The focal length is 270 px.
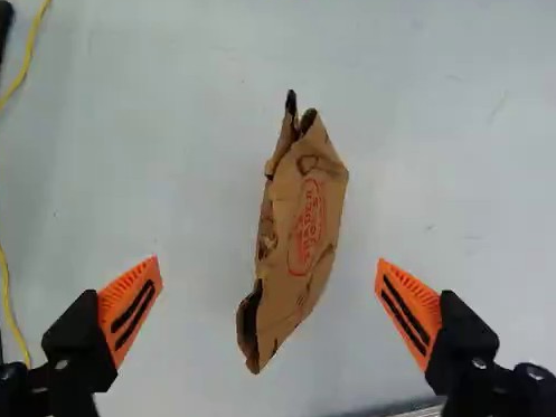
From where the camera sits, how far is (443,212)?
635 millimetres

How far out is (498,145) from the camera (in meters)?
0.621

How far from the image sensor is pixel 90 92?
0.742 metres

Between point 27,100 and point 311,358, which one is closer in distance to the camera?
point 311,358

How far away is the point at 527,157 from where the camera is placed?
613 mm

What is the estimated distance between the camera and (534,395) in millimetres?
95

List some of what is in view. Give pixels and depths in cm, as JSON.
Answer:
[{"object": "crumpled bag", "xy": [304, 233], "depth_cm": 48.9}]

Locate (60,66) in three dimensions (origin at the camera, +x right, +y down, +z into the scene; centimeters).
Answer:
(-63.6, -41.7, 75.4)

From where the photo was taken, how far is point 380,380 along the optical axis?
25.43 inches

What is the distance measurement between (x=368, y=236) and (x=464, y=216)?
0.718 ft

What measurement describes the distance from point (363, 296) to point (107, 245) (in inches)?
27.33

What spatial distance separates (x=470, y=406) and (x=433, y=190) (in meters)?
0.631

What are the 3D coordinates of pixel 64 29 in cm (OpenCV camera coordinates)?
(-62.9, -52.7, 75.4)

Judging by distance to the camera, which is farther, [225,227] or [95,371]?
[225,227]

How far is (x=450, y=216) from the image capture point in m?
0.633

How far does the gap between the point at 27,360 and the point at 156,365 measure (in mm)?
421

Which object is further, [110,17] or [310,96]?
[110,17]

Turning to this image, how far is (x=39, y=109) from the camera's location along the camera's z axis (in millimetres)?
760
